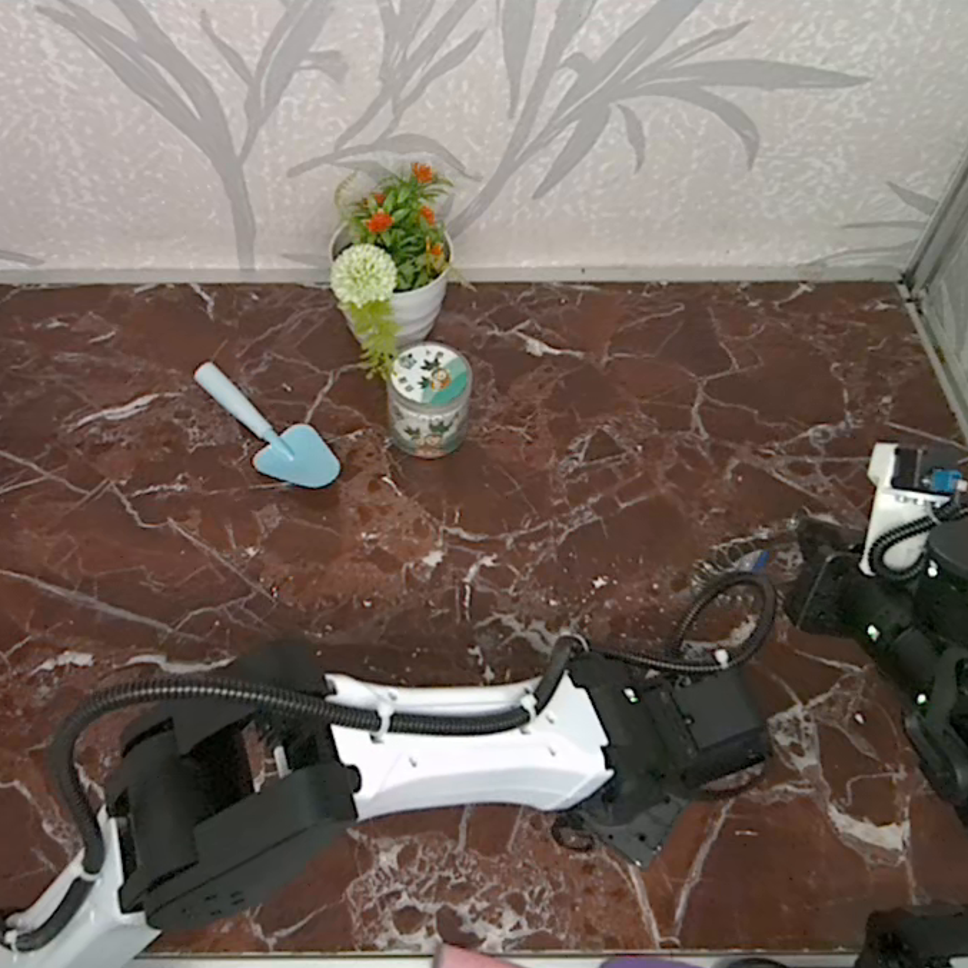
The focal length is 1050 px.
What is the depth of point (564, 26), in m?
1.043
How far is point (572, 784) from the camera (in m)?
0.579
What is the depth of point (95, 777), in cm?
87.0
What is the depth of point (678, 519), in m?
1.037
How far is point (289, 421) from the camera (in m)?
1.102
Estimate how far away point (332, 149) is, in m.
1.161
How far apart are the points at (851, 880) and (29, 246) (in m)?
1.049
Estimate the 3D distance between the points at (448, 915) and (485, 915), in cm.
2.8
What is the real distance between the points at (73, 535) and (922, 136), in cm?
98.9
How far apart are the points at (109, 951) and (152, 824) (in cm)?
14.5
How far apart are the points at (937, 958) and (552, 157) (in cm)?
81.1
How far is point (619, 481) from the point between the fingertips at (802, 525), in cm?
26.3
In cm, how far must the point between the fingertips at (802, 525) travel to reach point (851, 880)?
27.9
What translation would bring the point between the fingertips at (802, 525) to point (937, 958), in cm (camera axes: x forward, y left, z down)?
-17.2, -1.3, 24.1
